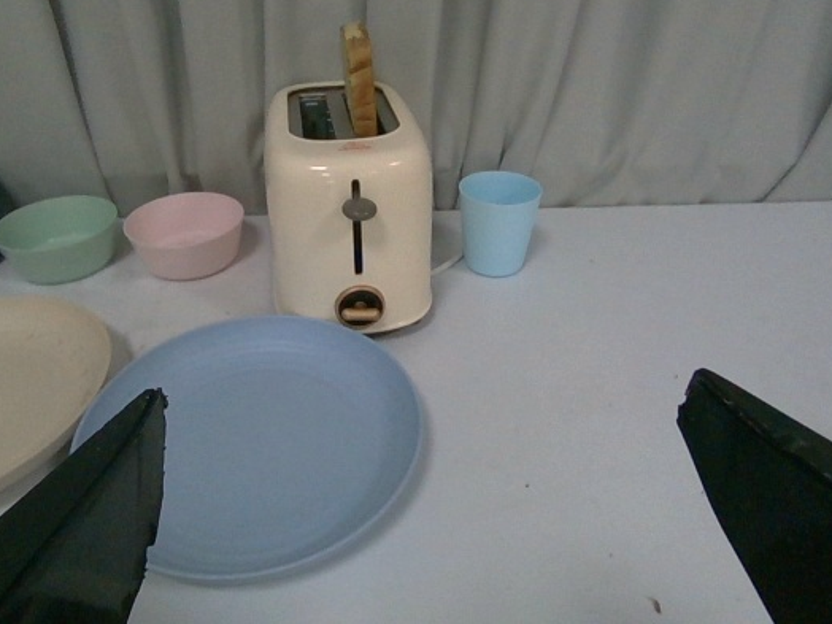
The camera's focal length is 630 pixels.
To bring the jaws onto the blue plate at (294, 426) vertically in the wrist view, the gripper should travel 0.264 m down.
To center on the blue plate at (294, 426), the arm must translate left.
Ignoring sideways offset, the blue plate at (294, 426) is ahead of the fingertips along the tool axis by 0.251 m.
